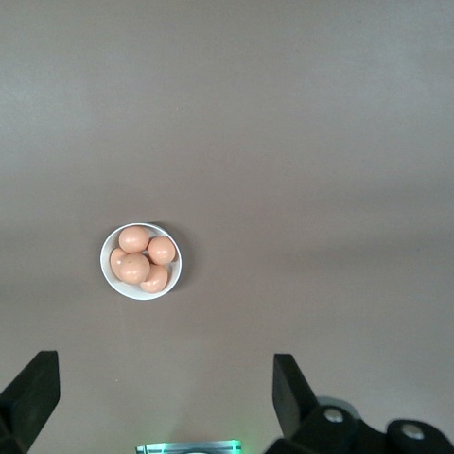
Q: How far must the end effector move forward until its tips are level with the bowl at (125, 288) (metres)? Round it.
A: 0.38 metres
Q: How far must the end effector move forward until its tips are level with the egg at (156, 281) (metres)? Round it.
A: 0.36 metres
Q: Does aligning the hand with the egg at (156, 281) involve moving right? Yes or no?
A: no
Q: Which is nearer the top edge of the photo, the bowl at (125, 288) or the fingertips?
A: the bowl at (125, 288)
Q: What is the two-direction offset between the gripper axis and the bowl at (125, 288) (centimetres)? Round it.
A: 9 centimetres to the left and 8 centimetres down
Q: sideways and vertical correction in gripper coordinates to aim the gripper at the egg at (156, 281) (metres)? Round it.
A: 0.04 metres to the left and 0.06 metres down
